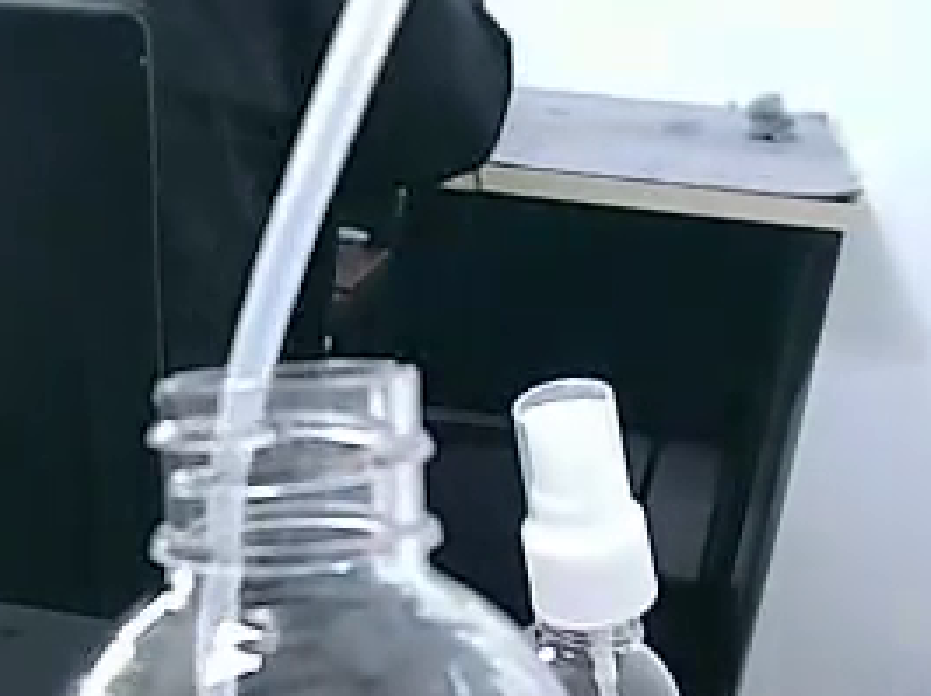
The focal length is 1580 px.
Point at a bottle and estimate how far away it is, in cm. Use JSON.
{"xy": [586, 536], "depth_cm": 29.2}
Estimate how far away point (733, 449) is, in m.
1.79
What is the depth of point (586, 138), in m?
1.66
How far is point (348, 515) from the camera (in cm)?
12.2
